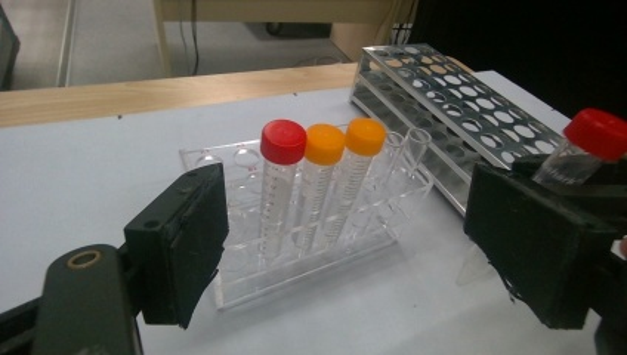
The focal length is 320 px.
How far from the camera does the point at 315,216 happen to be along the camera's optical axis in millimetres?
190

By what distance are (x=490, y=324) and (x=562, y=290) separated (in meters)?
0.198

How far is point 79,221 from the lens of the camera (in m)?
0.236

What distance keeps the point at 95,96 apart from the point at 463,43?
4.184 feet

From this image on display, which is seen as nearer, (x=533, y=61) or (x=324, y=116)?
(x=324, y=116)

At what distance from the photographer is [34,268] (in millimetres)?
207

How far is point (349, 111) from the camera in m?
0.401

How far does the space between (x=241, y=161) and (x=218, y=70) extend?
171.2cm

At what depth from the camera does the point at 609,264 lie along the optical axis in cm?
6.4

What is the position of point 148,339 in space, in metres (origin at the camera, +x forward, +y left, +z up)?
(0.189, 0.097, -0.097)

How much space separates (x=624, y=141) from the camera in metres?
0.116

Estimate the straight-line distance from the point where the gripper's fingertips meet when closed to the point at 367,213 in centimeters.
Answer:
11.6

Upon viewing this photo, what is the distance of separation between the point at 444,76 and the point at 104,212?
1.141 ft

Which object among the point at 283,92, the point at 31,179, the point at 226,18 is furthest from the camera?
the point at 226,18

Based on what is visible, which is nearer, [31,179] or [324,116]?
[31,179]

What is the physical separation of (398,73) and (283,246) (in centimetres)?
22.9

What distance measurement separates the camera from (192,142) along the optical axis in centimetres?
31.7

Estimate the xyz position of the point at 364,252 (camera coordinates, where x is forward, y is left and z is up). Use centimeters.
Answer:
(25.8, -4.2, -6.1)

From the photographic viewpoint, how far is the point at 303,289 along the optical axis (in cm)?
22.8

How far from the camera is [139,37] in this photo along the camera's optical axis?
75.70 inches

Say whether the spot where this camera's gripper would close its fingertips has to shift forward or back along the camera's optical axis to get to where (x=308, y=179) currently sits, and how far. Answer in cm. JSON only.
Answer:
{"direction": "forward", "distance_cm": 5.7}

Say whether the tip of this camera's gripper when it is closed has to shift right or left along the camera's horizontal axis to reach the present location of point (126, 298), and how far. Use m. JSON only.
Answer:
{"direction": "left", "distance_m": 0.041}

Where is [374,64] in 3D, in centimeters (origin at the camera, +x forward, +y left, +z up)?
(36.5, -7.2, 12.8)

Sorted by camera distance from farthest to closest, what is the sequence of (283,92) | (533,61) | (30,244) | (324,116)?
(533,61) > (283,92) > (324,116) > (30,244)

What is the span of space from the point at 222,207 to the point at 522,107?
1.772 ft

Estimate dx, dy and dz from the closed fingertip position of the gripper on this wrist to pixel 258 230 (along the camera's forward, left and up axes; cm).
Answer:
(6.5, 4.1, -2.3)

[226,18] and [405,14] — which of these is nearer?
[226,18]
